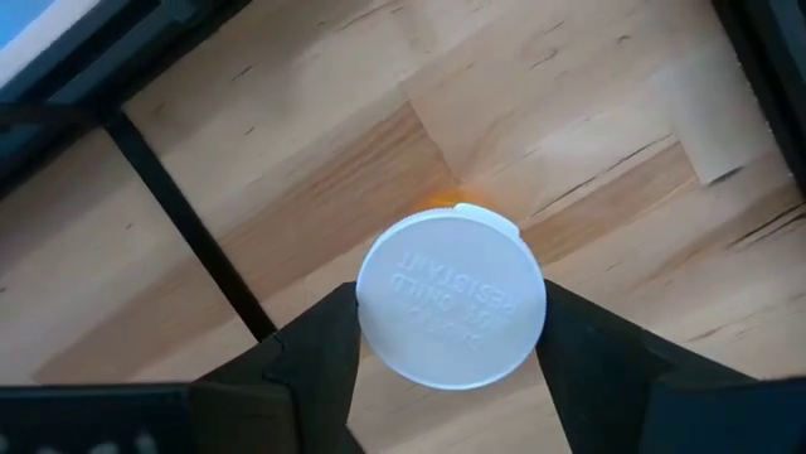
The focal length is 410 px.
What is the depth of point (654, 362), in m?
0.06
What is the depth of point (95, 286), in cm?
18.3
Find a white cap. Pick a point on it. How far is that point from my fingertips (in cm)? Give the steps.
Where the fingertips would meet: at (448, 298), depth ≈ 10.9 cm
White cap: at (451, 288), depth ≈ 9.6 cm
Forward = object depth - fingertip depth = 9.6 - 10.9 = -1.3 cm
Right of the fingertips ≈ -0.1 cm
Down from the fingertips ≈ -0.5 cm
Straight-line distance = √(forward² + right² + down²) = √((-1.3)² + (-0.1)² + (-0.5)²) = 1.4 cm
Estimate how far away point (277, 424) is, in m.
0.06
